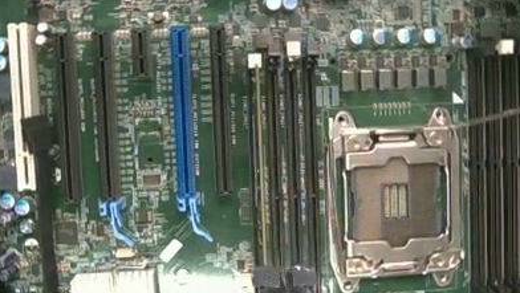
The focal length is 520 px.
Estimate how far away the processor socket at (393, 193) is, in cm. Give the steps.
Physical size ≈ 8.3 cm
Endpoints: (391, 127), (396, 274)
Size in pixels = √((396 - 391)² + (274 - 127)²) = 147 px
Depth = focal length · physical size / size in pixels = 520 · 8.3 / 147 = 29.4 cm
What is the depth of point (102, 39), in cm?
27.4
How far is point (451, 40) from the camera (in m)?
0.294
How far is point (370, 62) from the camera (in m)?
0.291
